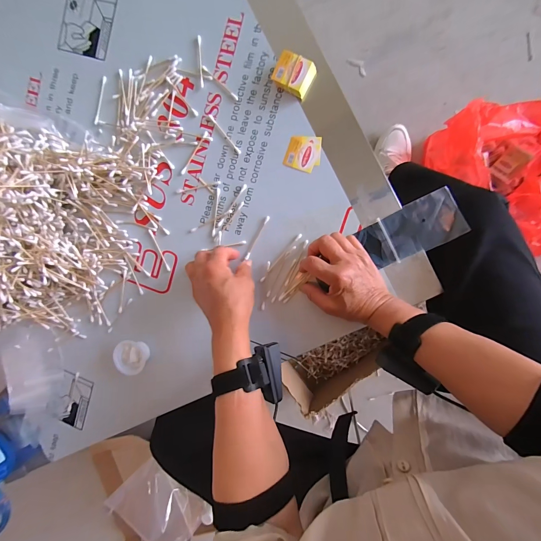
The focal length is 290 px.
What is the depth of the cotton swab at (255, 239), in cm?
42.9
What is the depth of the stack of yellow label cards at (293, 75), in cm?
39.5
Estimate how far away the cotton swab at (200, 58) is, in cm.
42.4
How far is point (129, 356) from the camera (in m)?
0.450
